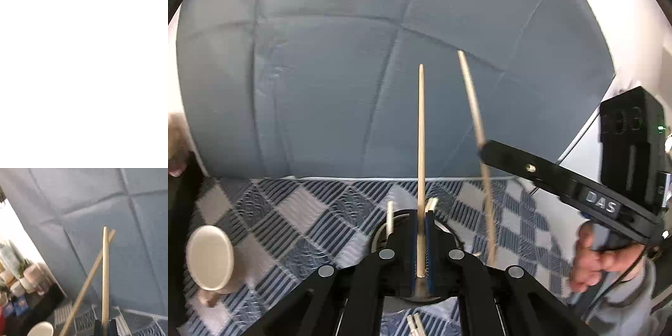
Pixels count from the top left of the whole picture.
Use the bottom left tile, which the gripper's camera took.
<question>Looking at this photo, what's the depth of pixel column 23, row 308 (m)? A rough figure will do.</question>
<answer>0.56 m.</answer>
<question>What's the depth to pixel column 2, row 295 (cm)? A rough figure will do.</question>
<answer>68 cm.</answer>
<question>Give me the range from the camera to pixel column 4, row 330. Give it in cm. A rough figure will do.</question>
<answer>50 cm.</answer>
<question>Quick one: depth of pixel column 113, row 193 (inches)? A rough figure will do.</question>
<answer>10 in.</answer>
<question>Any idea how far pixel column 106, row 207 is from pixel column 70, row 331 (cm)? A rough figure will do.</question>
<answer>38 cm.</answer>
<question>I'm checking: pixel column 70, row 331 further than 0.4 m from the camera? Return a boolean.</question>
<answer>True</answer>
